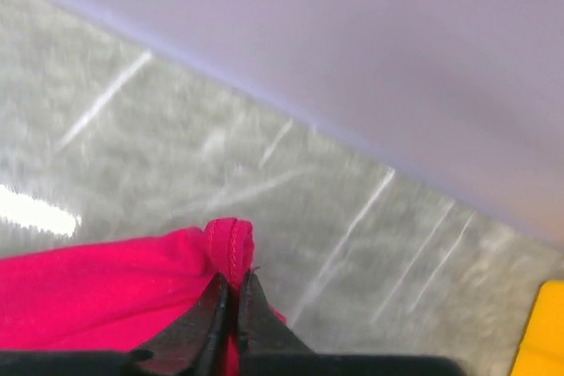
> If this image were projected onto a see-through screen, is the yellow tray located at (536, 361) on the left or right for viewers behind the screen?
left
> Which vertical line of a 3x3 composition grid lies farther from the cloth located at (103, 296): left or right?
right
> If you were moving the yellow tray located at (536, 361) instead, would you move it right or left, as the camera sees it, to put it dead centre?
left
